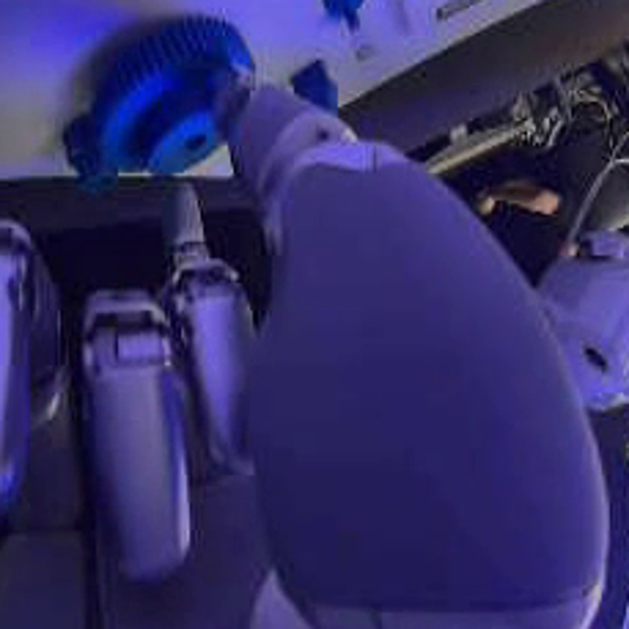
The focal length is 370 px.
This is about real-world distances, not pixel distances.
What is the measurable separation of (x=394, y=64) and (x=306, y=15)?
98 millimetres

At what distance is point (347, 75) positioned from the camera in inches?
7.39

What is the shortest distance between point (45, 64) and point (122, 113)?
27mm

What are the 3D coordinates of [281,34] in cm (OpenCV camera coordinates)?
(-1.2, -8.6, 12.6)

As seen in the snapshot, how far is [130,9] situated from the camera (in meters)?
0.078

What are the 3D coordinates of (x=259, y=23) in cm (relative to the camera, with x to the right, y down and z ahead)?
(-1.8, -8.2, 11.3)

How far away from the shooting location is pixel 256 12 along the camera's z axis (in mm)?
106

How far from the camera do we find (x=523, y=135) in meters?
1.292

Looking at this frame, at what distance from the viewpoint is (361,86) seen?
212 millimetres

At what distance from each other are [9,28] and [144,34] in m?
0.041

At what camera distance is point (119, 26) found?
81 millimetres

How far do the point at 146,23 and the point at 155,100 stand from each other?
2.0 cm

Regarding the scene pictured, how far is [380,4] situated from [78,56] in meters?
0.115

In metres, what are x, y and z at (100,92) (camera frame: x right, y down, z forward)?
(-0.069, -0.056, 0.097)

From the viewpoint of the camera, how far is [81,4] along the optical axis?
0.066 metres

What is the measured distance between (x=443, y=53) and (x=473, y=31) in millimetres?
25

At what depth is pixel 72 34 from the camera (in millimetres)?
74

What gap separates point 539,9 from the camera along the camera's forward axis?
18.3 cm
